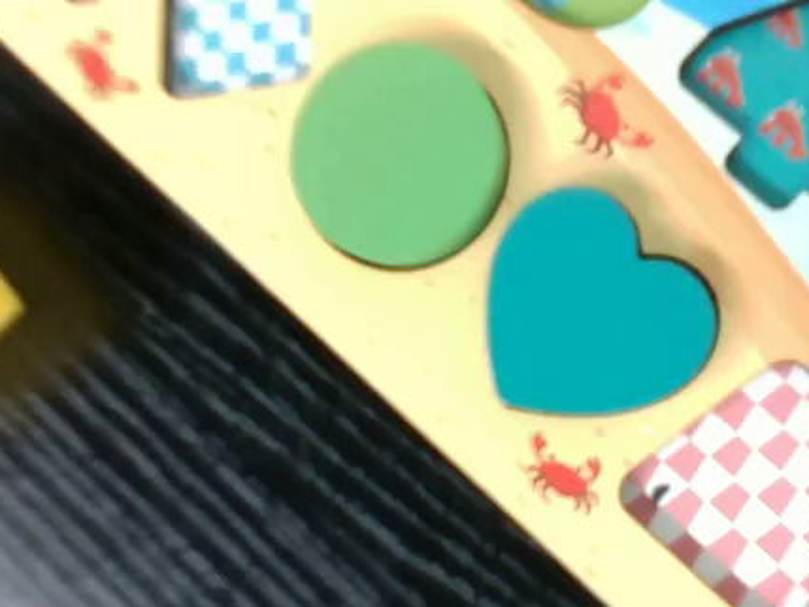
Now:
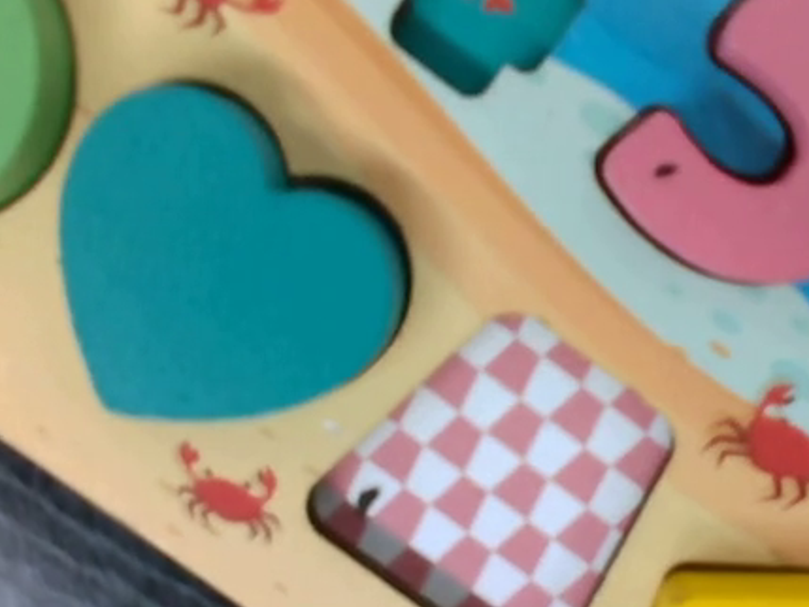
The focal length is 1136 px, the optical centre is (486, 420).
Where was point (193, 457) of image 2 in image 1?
[543, 444]
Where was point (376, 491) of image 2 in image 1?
[667, 487]
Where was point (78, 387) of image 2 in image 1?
[470, 388]
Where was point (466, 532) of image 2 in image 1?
[732, 525]
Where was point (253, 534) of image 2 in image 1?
[578, 507]
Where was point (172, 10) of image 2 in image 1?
[579, 142]
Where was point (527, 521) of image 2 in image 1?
[780, 520]
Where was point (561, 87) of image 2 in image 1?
out of view
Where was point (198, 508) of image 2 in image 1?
[540, 483]
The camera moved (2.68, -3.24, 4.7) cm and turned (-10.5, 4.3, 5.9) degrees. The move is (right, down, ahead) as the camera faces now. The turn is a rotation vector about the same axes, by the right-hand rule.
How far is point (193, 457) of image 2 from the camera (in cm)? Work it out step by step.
Same point in image 1: (543, 444)
Lens distortion: small
Without the rotation = (543, 444) rotated by (10.5, -4.3, -5.9) degrees = (449, 233)
Parallax in x = 449 - 193 = 256 px
Pixels from centre = 449 - 486 = -37 px
Depth = (focal length * move right - pixels from centre * move ahead) / parallax = (1136 * 2.68 - (-37) * 4.7) / 256 = (3044.48 - (-173.9)) / 256 = 3218.38 / 256 = 12.6 cm
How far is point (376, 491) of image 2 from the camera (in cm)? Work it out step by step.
Same point in image 1: (667, 487)
Lens distortion: small
Without the rotation = (667, 487) rotated by (10.5, -4.3, -5.9) degrees = (577, 264)
Parallax in y = 264 - 491 = -227 px
Pixels from centre = 264 - 420 = -156 px
Depth = (focal length * move down - pixels from centre * move ahead) / parallax = (1136 * (-3.24) - (-156) * 4.7) / (-227) = (-3680.64 - (-733.2)) / (-227) = -2947.44 / (-227) = 13.0 cm
